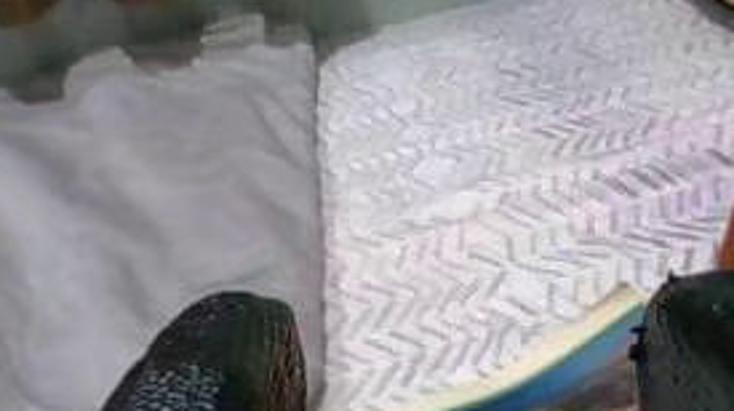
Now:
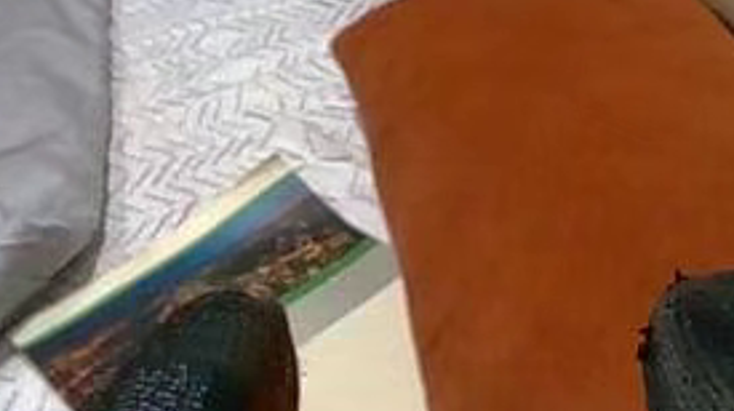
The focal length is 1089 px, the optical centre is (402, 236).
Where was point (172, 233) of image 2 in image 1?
[401, 390]
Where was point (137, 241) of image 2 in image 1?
[361, 396]
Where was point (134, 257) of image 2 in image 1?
out of view
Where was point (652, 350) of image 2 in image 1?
on the gripper
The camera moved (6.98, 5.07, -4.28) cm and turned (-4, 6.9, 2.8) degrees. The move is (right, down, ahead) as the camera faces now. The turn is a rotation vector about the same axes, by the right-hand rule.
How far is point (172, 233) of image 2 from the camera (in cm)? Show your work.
In image 1: (401, 390)
Lens distortion: small
With the camera's turn undone = (401, 390) rotated by (4, -6.9, -2.8) degrees = (275, 317)
Parallax in x = 275 − 172 = 103 px
Pixels from centre = 275 − 402 = -127 px
Depth = (focal length × move right − pixels from centre × move ahead) / parallax = (1089 × 6.98 − (-127) × (-4.28)) / 103 = (7601.22 − 543.56) / 103 = 7057.66 / 103 = 68.5 cm
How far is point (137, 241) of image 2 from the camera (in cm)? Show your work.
In image 1: (361, 396)
Lens distortion: small
With the camera's turn undone = (361, 396) rotated by (4, -6.9, -2.8) degrees = (235, 325)
Parallax in x = 235 − 137 = 98 px
Pixels from centre = 235 − 402 = -167 px
Depth = (focal length × move right − pixels from centre × move ahead) / parallax = (1089 × 6.98 − (-167) × (-4.28)) / 98 = (7601.22 − 714.76) / 98 = 6886.46 / 98 = 70.3 cm
